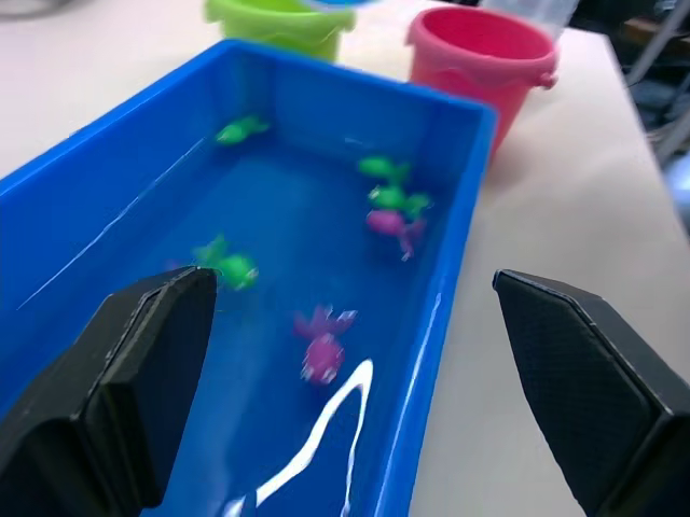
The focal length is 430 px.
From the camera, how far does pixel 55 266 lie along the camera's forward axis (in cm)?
19.7

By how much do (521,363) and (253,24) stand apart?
0.940ft

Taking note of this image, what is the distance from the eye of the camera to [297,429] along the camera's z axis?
0.569 feet

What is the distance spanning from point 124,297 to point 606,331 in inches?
3.19

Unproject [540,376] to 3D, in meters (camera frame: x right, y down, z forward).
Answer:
(0.038, 0.023, 0.082)

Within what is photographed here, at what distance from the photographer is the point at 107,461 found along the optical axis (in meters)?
0.06

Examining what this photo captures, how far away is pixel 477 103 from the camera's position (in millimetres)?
249

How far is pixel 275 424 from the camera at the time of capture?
174mm

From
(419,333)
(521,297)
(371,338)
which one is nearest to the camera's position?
(521,297)

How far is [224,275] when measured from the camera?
0.22m

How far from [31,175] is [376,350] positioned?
6.54 inches

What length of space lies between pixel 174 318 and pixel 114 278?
16.7 cm

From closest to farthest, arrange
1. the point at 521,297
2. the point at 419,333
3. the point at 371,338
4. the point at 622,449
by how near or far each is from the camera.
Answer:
1. the point at 622,449
2. the point at 521,297
3. the point at 419,333
4. the point at 371,338

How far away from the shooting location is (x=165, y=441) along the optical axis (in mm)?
69

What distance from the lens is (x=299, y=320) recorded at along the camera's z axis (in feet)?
0.67

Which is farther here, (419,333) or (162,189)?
(162,189)

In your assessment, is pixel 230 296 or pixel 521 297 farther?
pixel 230 296

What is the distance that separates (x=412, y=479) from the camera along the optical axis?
110mm

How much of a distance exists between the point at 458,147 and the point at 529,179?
113 mm

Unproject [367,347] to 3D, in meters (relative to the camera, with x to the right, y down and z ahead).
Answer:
(0.010, 0.041, 0.200)

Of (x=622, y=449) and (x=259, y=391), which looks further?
(x=259, y=391)

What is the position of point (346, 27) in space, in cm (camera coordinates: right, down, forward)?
(0.1, -17.5, 31.2)

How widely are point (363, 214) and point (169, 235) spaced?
11.6 centimetres
